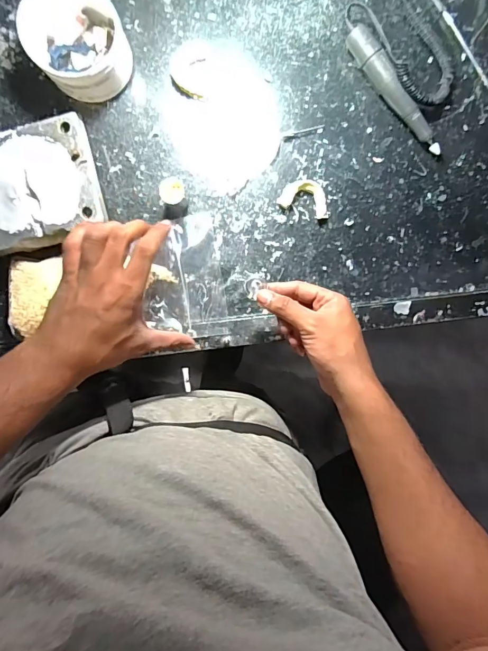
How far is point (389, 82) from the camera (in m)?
0.461
